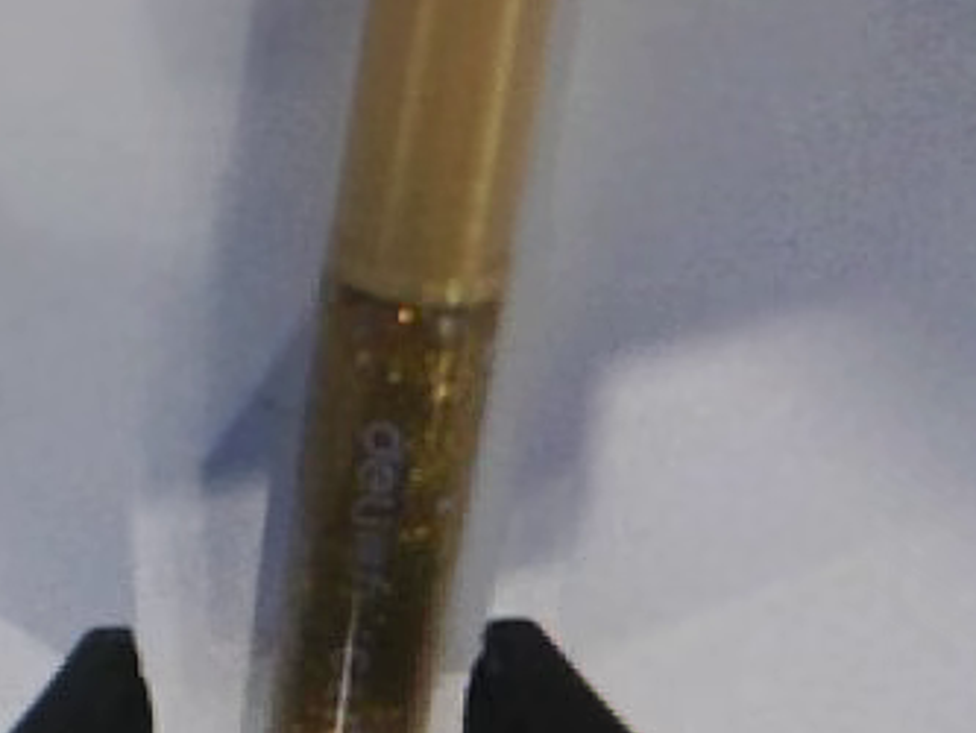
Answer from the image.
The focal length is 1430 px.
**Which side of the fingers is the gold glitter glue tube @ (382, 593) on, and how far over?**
Right: 0.7cm

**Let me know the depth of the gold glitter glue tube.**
12.0cm

